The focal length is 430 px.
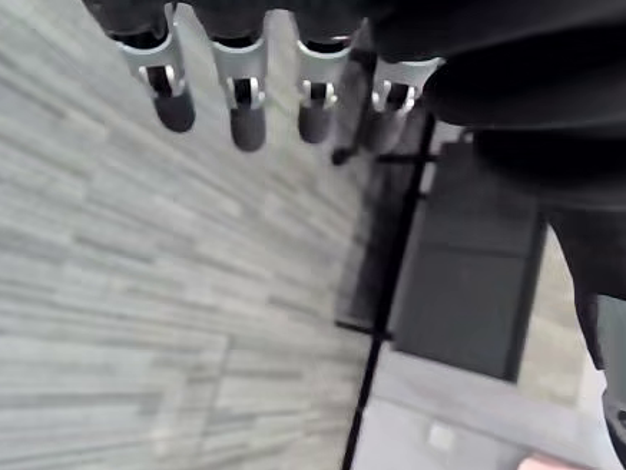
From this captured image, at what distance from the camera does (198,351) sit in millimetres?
983

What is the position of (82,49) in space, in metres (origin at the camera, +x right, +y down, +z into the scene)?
(-0.375, -0.300, 0.683)

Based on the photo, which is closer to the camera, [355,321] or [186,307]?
[186,307]

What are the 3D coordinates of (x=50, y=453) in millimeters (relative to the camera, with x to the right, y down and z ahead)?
(-448, 373, 695)

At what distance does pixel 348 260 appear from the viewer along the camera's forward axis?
1.626 meters

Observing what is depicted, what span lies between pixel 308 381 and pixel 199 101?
0.988 metres

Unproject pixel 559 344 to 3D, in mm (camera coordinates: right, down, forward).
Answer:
(664, 299, 1233)

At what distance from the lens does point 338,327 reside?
1.619 m

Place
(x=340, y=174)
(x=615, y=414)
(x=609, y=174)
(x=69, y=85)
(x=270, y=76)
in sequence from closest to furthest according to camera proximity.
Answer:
(x=609, y=174), (x=615, y=414), (x=69, y=85), (x=270, y=76), (x=340, y=174)

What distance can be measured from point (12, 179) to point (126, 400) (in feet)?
1.537

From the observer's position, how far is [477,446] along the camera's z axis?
5.338 feet

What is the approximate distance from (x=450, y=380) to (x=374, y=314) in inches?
15.29

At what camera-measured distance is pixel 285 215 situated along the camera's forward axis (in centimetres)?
122.9

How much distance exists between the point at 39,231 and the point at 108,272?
146mm

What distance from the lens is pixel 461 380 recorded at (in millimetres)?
1711

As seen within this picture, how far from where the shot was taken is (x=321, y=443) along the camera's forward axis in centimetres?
160.3

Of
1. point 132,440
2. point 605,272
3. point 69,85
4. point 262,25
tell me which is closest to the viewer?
point 262,25

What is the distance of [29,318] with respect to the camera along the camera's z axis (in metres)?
0.648

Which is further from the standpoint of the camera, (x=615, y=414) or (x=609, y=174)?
(x=615, y=414)

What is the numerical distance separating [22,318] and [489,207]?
4.238 ft

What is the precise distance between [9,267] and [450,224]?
123.6 cm

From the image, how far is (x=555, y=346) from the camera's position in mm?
1237

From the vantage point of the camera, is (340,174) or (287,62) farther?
(340,174)
